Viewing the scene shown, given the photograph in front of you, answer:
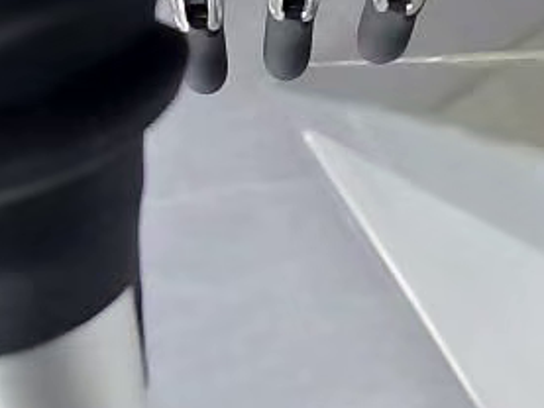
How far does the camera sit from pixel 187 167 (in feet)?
1.75

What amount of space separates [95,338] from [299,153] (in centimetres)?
47.9

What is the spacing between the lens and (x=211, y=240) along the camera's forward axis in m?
0.55

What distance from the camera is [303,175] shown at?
0.55 metres

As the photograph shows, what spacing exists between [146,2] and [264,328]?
54.2 cm

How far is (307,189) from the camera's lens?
1.802 feet

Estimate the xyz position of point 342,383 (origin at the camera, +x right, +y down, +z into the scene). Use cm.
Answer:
(6.9, 17.4, 60.6)

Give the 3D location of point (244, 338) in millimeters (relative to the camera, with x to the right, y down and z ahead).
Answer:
(-26, 127, 582)

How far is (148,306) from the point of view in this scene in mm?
564

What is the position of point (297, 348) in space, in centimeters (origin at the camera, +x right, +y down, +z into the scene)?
(2.4, 13.8, 59.1)

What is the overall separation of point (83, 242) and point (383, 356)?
1.887ft

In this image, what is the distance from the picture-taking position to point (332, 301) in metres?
0.58

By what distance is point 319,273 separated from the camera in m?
0.57

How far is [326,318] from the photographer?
23.06 inches

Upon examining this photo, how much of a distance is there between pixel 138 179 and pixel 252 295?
51.2 cm

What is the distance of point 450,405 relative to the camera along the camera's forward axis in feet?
2.04
